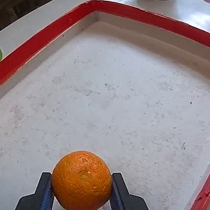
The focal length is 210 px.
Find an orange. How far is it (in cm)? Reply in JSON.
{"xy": [81, 181], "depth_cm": 10.5}
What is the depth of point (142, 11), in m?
0.196
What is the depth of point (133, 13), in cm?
20.7
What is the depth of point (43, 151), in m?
0.164
